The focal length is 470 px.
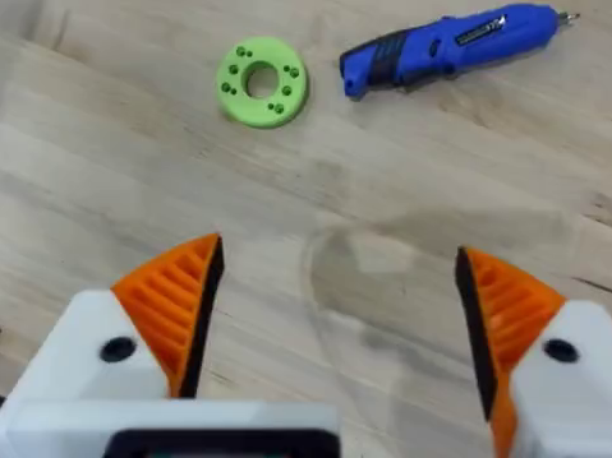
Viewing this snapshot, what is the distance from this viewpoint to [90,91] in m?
0.502

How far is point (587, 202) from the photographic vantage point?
0.444m

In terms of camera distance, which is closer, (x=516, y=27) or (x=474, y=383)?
(x=516, y=27)

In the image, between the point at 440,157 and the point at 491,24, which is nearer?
the point at 491,24

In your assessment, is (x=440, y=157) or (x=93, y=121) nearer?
(x=440, y=157)

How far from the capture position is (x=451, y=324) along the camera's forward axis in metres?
0.462

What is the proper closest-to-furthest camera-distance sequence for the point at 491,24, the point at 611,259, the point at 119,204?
1. the point at 491,24
2. the point at 611,259
3. the point at 119,204

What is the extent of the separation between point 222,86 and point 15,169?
0.801 feet

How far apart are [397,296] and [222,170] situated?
0.724ft

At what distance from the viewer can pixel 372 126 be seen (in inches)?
18.42

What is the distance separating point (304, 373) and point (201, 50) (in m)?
0.350

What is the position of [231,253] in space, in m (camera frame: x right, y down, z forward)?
(-0.076, 0.025, 0.488)

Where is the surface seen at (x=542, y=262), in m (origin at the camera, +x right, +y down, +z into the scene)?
(0.233, 0.033, 0.450)

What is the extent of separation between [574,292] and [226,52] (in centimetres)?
42.4

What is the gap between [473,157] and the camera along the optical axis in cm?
45.6

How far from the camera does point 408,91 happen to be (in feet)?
1.519

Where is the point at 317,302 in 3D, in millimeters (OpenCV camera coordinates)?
(12, 75, 477)

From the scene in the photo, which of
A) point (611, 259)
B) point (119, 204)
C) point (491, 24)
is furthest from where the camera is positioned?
point (119, 204)

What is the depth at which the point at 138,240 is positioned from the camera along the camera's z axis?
500 mm

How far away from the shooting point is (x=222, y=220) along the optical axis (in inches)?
19.21

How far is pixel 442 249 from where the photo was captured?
0.461 metres

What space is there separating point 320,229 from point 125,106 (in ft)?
0.791

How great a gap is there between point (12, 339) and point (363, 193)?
40.6 cm
